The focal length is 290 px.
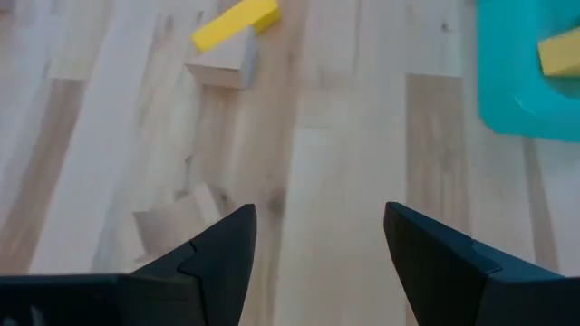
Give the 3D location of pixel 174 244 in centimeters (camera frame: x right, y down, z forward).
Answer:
(-8.4, 5.6, 20.8)

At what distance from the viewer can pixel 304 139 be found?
22.8 centimetres

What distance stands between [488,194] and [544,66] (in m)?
0.119

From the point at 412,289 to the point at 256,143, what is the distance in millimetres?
165

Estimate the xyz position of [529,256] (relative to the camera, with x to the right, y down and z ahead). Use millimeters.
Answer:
(166, 63, 203)

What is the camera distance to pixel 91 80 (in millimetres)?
245

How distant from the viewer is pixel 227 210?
8.45 inches

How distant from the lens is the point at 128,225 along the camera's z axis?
0.607 feet

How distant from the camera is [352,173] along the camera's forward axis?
221 millimetres

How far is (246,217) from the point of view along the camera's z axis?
0.091 m

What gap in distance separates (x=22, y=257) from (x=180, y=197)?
118 millimetres

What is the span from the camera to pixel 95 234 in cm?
21.1

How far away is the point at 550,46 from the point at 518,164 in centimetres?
10.4

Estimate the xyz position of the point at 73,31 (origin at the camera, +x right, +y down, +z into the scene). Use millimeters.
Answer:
(-195, -120, 258)

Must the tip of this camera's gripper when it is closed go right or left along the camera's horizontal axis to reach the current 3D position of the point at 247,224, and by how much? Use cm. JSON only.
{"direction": "left", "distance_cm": 2.4}

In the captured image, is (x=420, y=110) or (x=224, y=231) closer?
(x=224, y=231)

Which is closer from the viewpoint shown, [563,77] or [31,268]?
[31,268]

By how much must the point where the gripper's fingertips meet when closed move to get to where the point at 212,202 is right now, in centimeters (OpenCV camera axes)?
(-6.1, 0.4, 7.8)

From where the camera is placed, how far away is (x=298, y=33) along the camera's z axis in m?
0.255

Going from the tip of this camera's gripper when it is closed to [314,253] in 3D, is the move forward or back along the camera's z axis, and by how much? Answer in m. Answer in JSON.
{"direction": "forward", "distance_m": 0.097}

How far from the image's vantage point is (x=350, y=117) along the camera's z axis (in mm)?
233

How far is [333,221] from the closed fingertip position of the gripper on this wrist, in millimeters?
106

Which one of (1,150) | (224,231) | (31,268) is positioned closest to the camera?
(224,231)

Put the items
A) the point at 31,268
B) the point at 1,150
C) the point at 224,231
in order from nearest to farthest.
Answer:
the point at 224,231 → the point at 31,268 → the point at 1,150

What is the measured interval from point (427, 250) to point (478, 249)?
1.2 cm

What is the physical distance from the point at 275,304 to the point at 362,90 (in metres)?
0.175

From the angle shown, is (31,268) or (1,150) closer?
(31,268)
